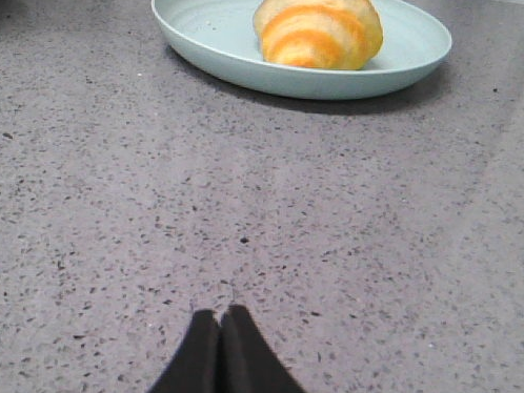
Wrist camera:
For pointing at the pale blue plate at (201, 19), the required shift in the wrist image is up.
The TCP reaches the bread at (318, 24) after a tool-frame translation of 0.06 m right, 0.06 m up and 0.23 m forward.
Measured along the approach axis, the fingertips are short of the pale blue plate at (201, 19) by 0.33 m.
